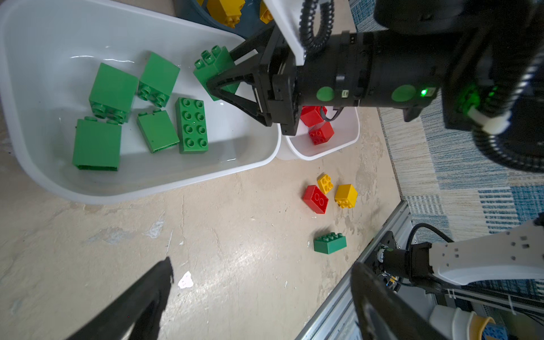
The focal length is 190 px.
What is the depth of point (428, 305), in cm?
67.2
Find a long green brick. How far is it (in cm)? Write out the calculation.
Position in the image: (191, 129)
Edges: (188, 98), (194, 153)
Span in the image = sqrt((194 - 188)^2 + (153 - 98)^2) = 55 px
Actual span: about 6.5 cm
Depth = focal length * actual span / span in the image = 190 * 6.5 / 55 = 22.5 cm
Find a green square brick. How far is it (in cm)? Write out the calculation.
Position in the image: (157, 80)
Edges: (149, 100), (166, 60)
Span in the image = sqrt((166 - 149)^2 + (100 - 60)^2) = 43 px
Actual span: about 4.8 cm
Depth = focal length * actual span / span in the image = 190 * 4.8 / 43 = 21.2 cm
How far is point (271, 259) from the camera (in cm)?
30.9
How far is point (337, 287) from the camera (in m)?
0.40
